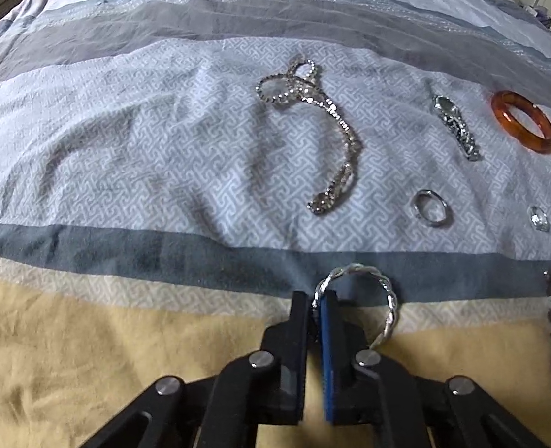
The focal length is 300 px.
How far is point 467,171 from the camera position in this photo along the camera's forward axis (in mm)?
159

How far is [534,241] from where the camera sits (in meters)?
0.135

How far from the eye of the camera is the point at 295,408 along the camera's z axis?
2.59 inches

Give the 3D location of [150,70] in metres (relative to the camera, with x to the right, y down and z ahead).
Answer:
(-0.100, -0.116, 0.197)

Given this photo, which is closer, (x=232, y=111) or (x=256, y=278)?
(x=256, y=278)

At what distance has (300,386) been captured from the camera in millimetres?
72

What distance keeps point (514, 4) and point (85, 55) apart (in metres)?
1.336

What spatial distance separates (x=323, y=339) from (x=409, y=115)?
161 millimetres

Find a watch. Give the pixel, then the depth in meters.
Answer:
[454, 126], 0.180 meters

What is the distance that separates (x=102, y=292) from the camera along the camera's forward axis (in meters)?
0.117

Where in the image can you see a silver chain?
(352, 146)

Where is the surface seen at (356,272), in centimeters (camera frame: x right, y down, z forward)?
(3.4, 2.0, 12.3)

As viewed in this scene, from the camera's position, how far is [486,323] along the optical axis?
4.32 inches

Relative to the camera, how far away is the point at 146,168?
149 millimetres

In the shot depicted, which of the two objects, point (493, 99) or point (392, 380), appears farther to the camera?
point (493, 99)

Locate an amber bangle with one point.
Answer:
(524, 122)

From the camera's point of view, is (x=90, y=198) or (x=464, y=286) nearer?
(x=464, y=286)

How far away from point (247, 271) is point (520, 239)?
0.510ft

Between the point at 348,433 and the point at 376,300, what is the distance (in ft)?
0.183

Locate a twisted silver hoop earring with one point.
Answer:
[385, 287]

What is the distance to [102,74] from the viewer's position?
0.656ft
